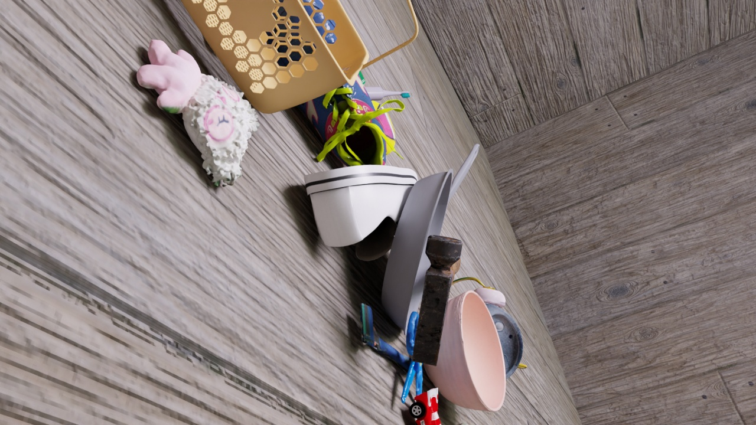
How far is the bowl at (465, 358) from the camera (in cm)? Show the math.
Edges: (470, 290), (470, 409)
Actual size ≈ 15.4 cm
Apparent size = 409 - 290 = 119 px
Focal length ≈ 540 px
Distance from the camera = focal length * actual size / apparent size = 540 * 15.4 / 119 = 69.9 cm
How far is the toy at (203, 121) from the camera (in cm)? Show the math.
Edges: (148, 47), (241, 171)
Actual size ≈ 11.8 cm
Apparent size = sqrt((241 - 148)^2 + (171 - 47)^2) = 155 px
Distance from the camera = focal length * actual size / apparent size = 540 * 11.8 / 155 = 41.1 cm
